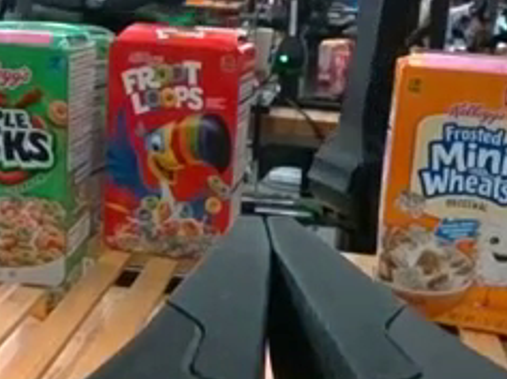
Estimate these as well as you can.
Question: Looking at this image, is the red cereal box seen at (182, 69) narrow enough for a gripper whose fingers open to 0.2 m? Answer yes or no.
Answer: Yes.

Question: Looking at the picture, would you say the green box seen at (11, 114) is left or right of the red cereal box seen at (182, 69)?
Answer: left

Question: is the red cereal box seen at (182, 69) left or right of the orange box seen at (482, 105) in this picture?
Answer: left

